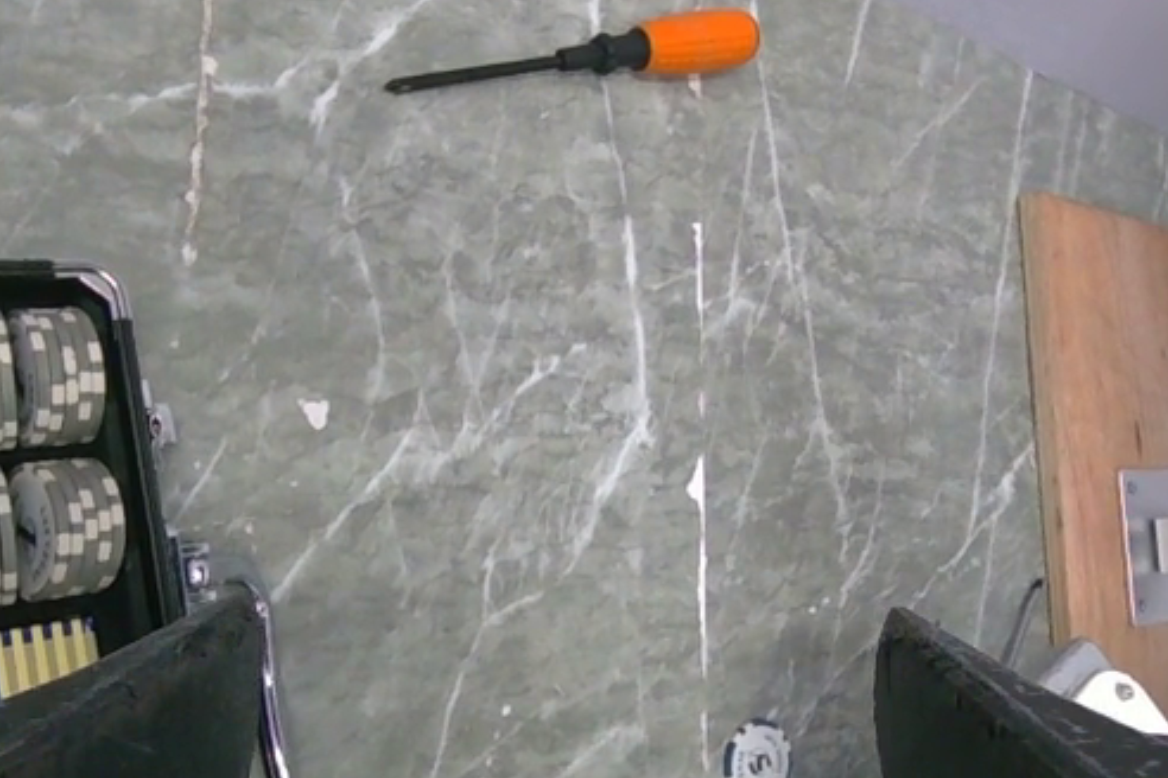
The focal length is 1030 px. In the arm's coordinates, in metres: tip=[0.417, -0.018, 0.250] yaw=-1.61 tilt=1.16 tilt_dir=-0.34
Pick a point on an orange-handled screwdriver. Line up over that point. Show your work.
Orange-handled screwdriver: at (684, 43)
Where the gripper would land: (194, 652)
Offset right in the picture ≈ 0.180 m
Offset up in the picture ≈ 0.275 m
Picture right, in the arm's axes = (cos(yaw), sin(yaw)) = (cos(-1.61), sin(-1.61)) = (-0.039, -0.999)
Picture up, in the arm's axes = (-sin(yaw), cos(yaw)) = (0.999, -0.039)
Move = offset right × picture right + offset up × picture up = 0.180 × (-0.039, -0.999) + 0.275 × (0.999, -0.039) = (0.268, -0.191) m
Target = tip + move = (0.417, -0.018) + (0.268, -0.191) = (0.685, -0.209) m
Distance to move = √(0.268² + (-0.191)²) = 0.329 m
Lined up to begin with (within 0.02 m)? 0.329 ≥ 0.02, so no
